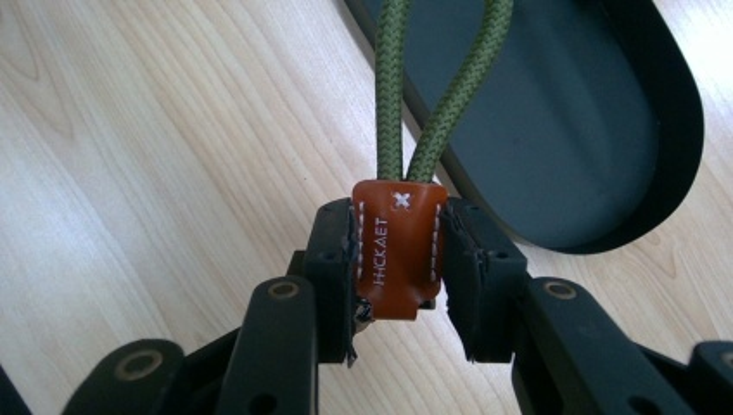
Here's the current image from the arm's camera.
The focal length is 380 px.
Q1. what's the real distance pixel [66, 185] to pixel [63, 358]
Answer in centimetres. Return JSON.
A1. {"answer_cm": 10.1}

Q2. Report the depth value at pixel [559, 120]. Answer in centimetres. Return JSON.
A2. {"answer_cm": 24.6}

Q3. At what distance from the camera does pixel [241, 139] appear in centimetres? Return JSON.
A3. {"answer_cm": 22.8}

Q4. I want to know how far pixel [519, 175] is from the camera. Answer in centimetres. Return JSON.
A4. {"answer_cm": 24.4}

